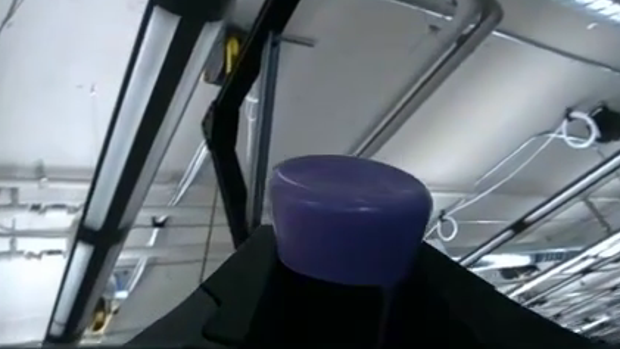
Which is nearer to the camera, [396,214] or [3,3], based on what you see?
[396,214]

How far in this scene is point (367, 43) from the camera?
2249 mm

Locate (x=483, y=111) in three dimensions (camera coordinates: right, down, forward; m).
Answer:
(1.017, -0.373, 2.839)

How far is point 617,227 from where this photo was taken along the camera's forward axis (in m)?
4.072

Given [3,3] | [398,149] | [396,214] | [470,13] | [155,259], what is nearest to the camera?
[396,214]

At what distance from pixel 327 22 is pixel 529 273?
320.9 cm

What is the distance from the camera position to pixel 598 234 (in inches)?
164.33

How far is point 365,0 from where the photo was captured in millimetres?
2081

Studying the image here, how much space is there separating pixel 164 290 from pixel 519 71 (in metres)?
2.729

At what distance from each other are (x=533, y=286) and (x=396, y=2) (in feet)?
10.594

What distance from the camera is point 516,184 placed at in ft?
11.525

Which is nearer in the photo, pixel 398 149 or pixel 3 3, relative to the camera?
pixel 3 3

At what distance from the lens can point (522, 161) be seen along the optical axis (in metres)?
3.320

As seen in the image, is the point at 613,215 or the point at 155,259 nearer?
the point at 155,259

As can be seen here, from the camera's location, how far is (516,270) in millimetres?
4224

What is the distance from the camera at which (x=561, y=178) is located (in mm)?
3608

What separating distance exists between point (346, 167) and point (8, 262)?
3.201m

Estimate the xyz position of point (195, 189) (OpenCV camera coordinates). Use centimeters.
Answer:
(-70.0, 8.9, 287.2)

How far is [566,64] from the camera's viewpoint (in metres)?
2.733

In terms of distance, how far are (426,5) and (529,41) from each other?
0.693 metres

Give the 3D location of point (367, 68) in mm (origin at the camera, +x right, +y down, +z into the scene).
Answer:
(280, -524, 2361)

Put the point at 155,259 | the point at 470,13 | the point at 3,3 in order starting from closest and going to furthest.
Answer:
the point at 3,3, the point at 470,13, the point at 155,259

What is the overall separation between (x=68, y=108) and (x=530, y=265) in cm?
382.6
